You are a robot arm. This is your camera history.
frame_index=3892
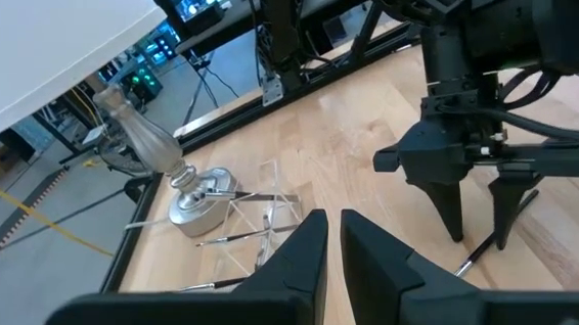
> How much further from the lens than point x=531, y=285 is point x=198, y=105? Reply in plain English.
The depth of point x=198, y=105 exceeds that of point x=531, y=285 by 3520 millimeters.
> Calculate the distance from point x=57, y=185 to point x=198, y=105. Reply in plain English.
The estimated distance from point x=198, y=105 to point x=57, y=185 is 2246 millimeters.
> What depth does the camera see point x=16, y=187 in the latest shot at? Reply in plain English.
The z-distance from the camera to point x=16, y=187 in the latest shot is 4941 millimeters.
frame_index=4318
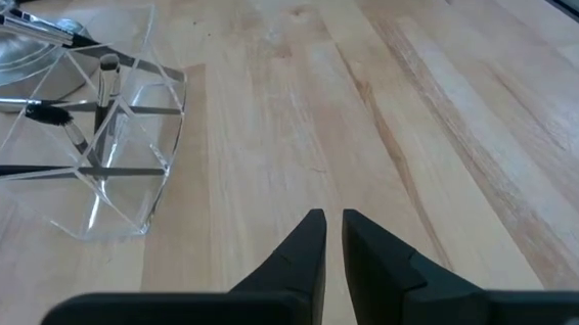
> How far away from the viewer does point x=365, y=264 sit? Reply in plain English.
From the lens, point x=365, y=264 is about 79 millimeters away.
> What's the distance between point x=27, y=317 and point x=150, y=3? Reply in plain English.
Point x=27, y=317 and point x=150, y=3 sit about 428 millimeters from each other.
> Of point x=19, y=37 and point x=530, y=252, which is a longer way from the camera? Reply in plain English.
Looking at point x=19, y=37 and point x=530, y=252, the one further back is point x=19, y=37.
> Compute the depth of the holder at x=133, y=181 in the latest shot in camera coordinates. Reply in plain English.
The scene depth at the holder at x=133, y=181 in the latest shot is 273 millimeters.
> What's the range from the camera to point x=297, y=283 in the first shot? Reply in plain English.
Looking through the camera, point x=297, y=283 in the first shot is about 61 millimeters away.
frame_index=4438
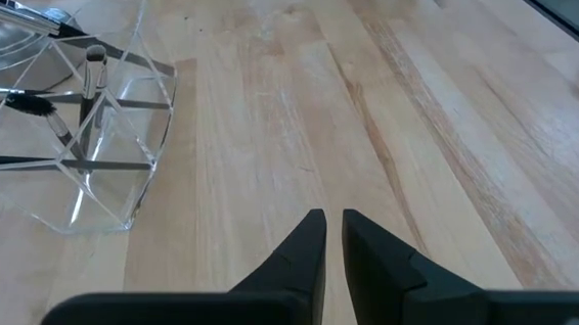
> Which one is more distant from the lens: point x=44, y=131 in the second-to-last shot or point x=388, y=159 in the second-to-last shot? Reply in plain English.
Comparing how far point x=44, y=131 in the second-to-last shot and point x=388, y=159 in the second-to-last shot are from the camera, the farther is point x=44, y=131 in the second-to-last shot.
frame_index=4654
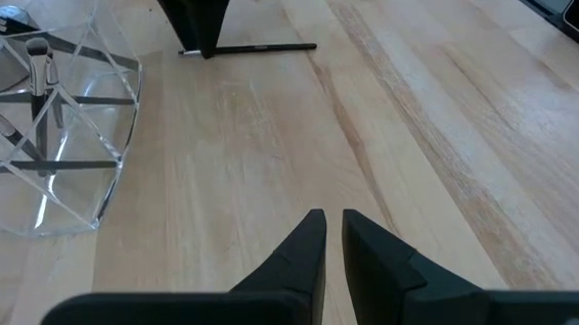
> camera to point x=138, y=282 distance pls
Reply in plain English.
From the lens, point x=138, y=282 is about 205 millimeters away.
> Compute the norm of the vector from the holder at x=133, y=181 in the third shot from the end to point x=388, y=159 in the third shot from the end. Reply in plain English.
The distance of the holder at x=133, y=181 in the third shot from the end from point x=388, y=159 in the third shot from the end is about 205 millimeters.
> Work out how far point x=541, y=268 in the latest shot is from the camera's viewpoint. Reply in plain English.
The camera is separated from point x=541, y=268 in the latest shot by 181 millimeters.
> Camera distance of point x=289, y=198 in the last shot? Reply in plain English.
The camera is separated from point x=289, y=198 in the last shot by 228 millimeters.
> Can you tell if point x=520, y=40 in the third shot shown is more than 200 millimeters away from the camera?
yes
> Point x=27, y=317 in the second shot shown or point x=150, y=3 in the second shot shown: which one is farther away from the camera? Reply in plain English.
Between point x=27, y=317 in the second shot shown and point x=150, y=3 in the second shot shown, the greater distance from the camera belongs to point x=150, y=3 in the second shot shown.
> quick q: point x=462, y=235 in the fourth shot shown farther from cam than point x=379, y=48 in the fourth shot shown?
no
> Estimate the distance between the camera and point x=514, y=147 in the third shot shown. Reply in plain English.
Point x=514, y=147 in the third shot shown appears at a camera distance of 244 millimeters.
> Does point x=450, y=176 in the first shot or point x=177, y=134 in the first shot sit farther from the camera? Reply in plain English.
Measured from the camera, the farther of point x=450, y=176 in the first shot and point x=177, y=134 in the first shot is point x=177, y=134 in the first shot.
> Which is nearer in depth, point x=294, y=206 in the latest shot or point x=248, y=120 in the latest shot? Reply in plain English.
Looking at point x=294, y=206 in the latest shot and point x=248, y=120 in the latest shot, the camera sits closer to point x=294, y=206 in the latest shot.
